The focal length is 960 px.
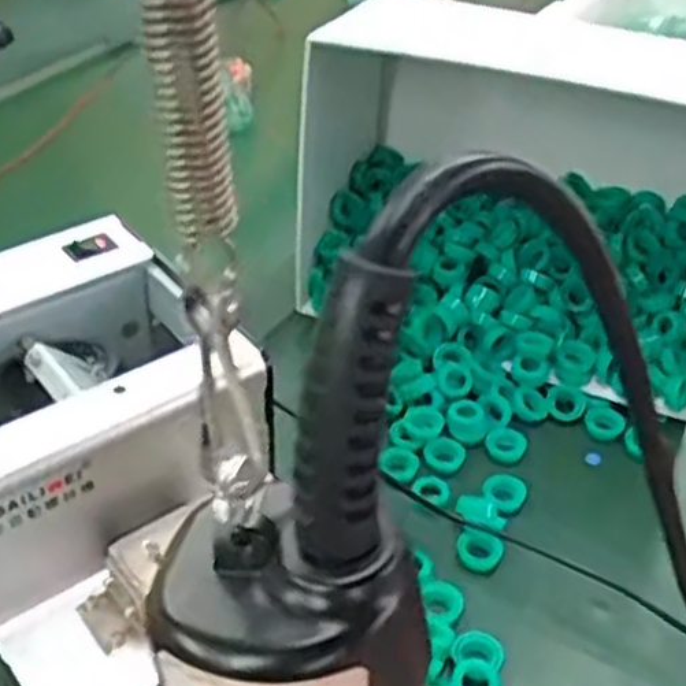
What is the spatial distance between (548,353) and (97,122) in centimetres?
96.9

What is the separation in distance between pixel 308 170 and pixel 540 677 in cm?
31.8

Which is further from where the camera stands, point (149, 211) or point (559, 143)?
point (149, 211)

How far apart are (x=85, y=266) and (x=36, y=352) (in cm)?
4.7

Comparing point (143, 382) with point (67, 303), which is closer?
point (143, 382)

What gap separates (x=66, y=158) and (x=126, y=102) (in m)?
0.121

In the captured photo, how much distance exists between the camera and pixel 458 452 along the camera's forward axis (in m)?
0.527

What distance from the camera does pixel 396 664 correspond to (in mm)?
142

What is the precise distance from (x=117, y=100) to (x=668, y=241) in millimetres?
965

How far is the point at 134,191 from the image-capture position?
57.13 inches

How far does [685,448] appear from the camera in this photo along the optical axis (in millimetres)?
529

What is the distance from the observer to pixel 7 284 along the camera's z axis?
1.302ft

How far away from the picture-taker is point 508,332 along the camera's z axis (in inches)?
22.32

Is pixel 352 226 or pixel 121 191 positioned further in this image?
pixel 121 191

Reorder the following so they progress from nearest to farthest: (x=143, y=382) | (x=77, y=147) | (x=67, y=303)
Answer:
(x=143, y=382) → (x=67, y=303) → (x=77, y=147)

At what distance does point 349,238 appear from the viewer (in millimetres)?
616

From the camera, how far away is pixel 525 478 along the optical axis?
1.667ft

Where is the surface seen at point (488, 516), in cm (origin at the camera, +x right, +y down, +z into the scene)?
(7.3, 8.7, 47.8)

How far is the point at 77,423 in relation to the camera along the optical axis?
1.100 feet

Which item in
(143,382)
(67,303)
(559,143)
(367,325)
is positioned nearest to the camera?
(367,325)

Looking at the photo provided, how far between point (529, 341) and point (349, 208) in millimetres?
154

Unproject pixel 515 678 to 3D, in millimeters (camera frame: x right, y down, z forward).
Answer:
(74, 145, 412)

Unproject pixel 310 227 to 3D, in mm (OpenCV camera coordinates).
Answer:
(-20, -72, 601)
